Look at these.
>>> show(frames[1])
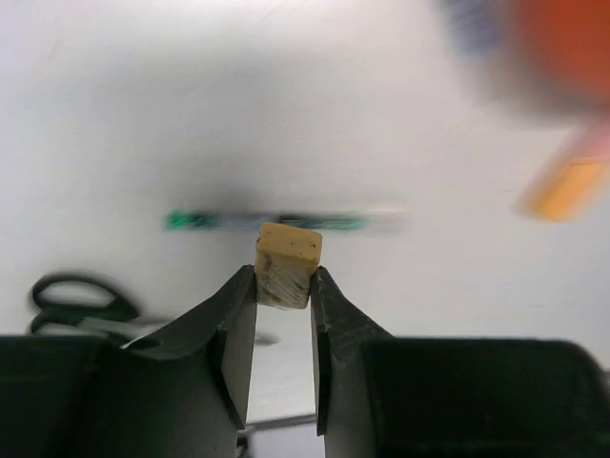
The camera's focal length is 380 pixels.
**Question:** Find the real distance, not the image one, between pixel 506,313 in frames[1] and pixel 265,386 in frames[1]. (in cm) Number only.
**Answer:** 21.1

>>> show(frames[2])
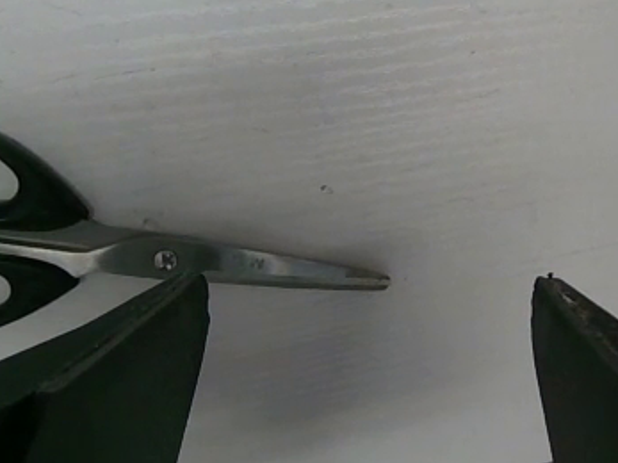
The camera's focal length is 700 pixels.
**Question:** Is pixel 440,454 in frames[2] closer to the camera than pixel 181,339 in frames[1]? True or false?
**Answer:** false

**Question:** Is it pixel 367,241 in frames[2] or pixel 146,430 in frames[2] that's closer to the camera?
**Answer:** pixel 146,430 in frames[2]

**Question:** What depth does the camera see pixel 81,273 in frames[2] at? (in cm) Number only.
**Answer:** 21.6

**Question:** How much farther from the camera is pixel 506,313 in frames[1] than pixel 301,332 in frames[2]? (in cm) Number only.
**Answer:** 7.4

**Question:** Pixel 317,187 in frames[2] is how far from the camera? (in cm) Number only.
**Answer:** 21.9

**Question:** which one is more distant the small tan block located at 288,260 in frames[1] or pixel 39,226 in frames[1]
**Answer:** pixel 39,226 in frames[1]

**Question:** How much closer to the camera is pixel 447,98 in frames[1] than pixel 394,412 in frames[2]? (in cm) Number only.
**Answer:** 4.6

